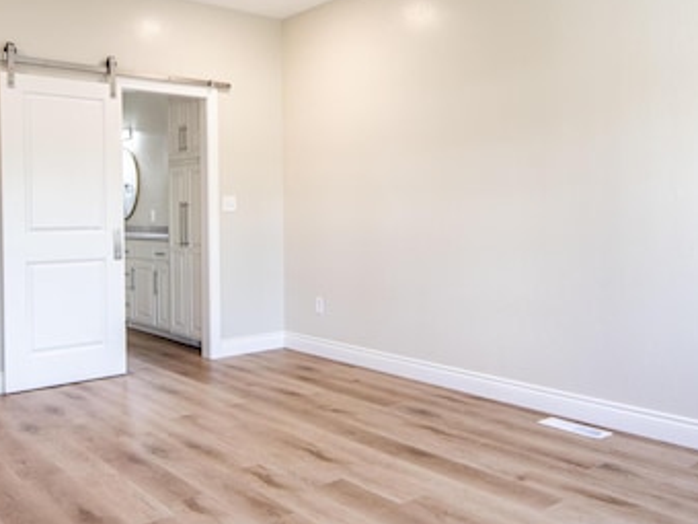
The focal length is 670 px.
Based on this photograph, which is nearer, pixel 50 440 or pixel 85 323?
pixel 50 440

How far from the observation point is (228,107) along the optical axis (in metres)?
5.11

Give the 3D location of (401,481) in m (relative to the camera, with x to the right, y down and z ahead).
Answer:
(0.20, 0.91, 2.92)

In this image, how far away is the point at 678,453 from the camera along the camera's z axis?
3.35 metres

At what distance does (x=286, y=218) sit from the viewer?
5.53 m

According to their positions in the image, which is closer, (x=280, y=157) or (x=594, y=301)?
(x=594, y=301)

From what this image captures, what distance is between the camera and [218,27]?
5.02m

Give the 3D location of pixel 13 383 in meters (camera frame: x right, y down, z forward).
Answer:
(-2.11, 0.76, 4.05)

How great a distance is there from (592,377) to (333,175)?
230cm

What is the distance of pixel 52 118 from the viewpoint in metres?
4.10

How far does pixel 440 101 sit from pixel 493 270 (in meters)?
1.12

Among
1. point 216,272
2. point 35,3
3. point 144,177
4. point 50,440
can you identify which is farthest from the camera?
point 144,177

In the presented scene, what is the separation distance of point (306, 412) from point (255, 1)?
3029 millimetres

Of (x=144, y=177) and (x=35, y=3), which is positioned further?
(x=144, y=177)

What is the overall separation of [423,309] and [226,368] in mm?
1474

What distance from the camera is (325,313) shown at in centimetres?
527

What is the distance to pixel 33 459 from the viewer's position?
3.01m

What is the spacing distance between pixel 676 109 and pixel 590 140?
1.41 feet

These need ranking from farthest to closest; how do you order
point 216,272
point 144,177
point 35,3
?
1. point 144,177
2. point 216,272
3. point 35,3

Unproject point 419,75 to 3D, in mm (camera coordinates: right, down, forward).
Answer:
(456, -1238, 4441)

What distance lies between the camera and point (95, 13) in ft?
14.1

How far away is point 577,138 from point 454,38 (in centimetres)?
105

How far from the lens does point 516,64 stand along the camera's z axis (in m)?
3.92
